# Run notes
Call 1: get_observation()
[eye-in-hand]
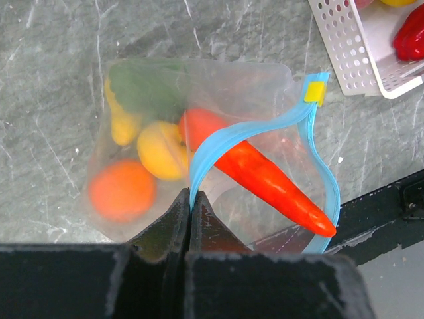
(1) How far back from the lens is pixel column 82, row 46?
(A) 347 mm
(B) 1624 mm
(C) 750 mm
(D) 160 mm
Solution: A
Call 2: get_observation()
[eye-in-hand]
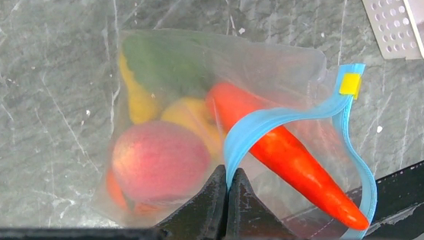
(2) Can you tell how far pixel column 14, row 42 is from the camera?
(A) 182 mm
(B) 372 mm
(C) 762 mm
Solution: B
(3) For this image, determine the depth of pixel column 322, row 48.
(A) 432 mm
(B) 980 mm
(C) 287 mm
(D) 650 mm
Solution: A
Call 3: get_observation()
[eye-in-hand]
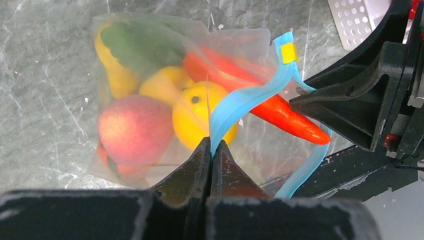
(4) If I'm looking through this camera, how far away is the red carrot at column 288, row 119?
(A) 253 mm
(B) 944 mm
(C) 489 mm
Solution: A
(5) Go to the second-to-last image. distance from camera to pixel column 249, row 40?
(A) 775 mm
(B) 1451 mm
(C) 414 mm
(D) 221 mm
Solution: C
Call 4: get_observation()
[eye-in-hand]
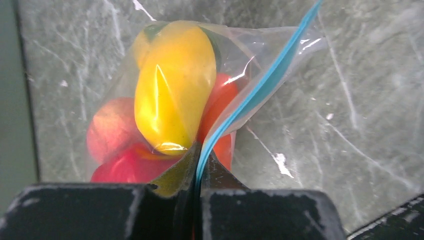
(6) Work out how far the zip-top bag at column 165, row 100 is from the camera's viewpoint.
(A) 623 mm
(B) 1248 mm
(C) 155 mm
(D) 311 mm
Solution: C
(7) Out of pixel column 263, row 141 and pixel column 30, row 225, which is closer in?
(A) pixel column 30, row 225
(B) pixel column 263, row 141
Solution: A
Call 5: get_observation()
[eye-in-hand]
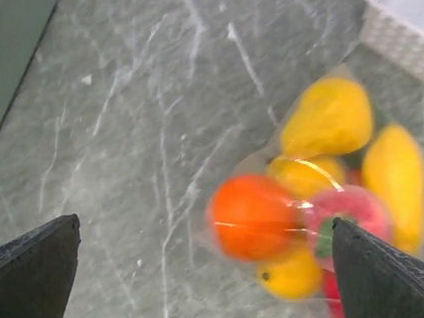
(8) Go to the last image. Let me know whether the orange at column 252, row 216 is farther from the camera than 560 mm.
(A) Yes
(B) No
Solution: B
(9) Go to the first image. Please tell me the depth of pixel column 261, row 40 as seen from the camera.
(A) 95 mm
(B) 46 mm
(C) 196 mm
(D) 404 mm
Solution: D
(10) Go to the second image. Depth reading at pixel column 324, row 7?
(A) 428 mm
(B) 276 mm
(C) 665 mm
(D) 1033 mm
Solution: A
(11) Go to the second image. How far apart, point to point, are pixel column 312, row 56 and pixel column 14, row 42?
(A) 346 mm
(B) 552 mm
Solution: A
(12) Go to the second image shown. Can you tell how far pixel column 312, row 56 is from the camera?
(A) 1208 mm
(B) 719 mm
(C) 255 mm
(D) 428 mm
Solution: D
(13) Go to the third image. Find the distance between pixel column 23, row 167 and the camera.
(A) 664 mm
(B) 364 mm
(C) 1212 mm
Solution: B
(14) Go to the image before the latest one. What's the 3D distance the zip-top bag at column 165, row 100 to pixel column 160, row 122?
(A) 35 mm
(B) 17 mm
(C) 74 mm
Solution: B
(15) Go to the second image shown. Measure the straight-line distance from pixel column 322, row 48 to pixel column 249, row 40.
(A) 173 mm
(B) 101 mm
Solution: B
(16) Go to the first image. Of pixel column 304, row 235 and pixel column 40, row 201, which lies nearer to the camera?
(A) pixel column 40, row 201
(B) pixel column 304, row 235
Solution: A
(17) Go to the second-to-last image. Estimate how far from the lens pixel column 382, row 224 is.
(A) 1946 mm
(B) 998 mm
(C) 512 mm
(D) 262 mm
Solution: D
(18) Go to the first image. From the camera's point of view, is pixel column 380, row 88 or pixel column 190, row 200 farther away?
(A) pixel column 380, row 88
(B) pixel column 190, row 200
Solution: A
